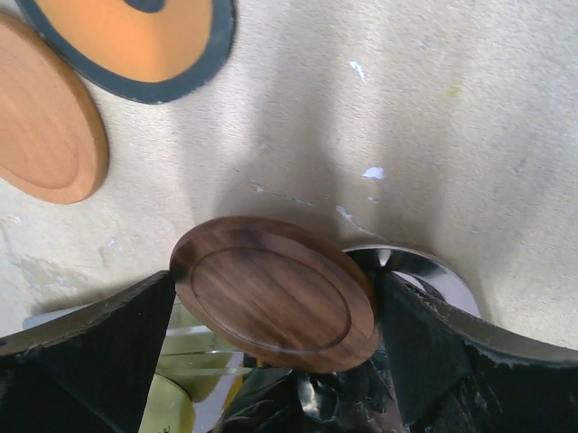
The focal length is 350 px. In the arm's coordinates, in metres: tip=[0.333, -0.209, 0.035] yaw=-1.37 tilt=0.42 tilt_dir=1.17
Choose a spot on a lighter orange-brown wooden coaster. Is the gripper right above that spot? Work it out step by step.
Lighter orange-brown wooden coaster: pixel (52, 137)
Spot straight below the gripper: (274, 278)
Gap right in the picture ≈ -0.112 m
Gap up in the picture ≈ 0.044 m
Picture right, in the arm's axes = (cos(yaw), sin(yaw)) = (cos(-1.37), sin(-1.37)) = (0.199, -0.980)
Picture up, in the arm's axes = (-sin(yaw), cos(yaw)) = (0.980, 0.199)
Move = gap right × picture right + gap up × picture up = -0.112 × (0.199, -0.980) + 0.044 × (0.980, 0.199) = (0.021, 0.119) m
Goal = tip + move = (0.333, -0.209) + (0.021, 0.119) = (0.354, -0.090) m
Length of the move = √(0.021² + 0.119²) = 0.121 m
Lined up (within 0.02 m)? 0.121 ≥ 0.02, so no
